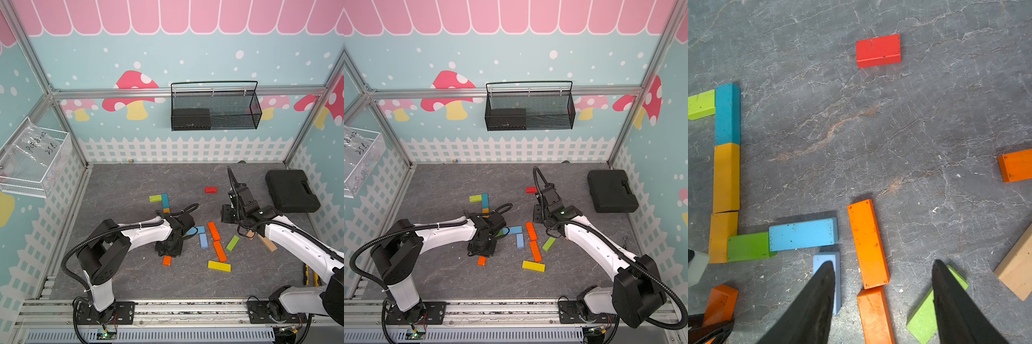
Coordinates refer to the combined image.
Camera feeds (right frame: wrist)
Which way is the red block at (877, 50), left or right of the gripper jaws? left
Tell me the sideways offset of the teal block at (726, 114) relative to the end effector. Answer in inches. left: 9.3in
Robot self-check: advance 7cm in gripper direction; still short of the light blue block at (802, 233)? yes
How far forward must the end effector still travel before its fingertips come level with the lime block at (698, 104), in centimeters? 24.3cm
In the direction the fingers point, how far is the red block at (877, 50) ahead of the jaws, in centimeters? 23.4cm
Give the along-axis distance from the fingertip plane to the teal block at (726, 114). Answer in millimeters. 224mm
